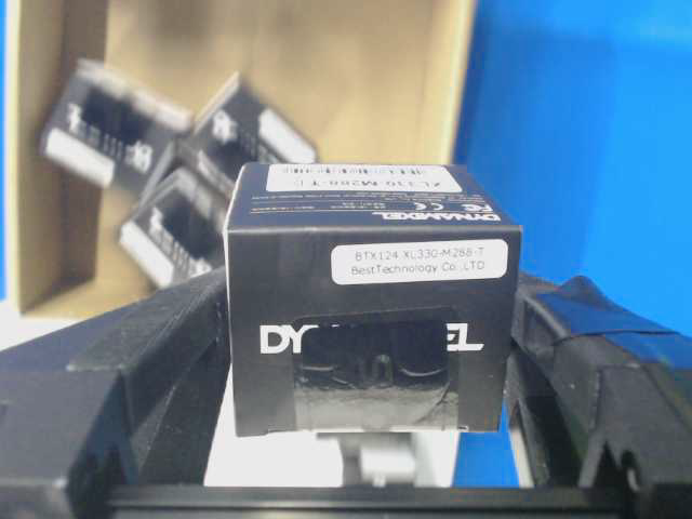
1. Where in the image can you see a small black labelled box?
(369, 297)
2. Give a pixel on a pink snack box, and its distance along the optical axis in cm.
I'd need a view that shows the pink snack box, and this one doesn't.
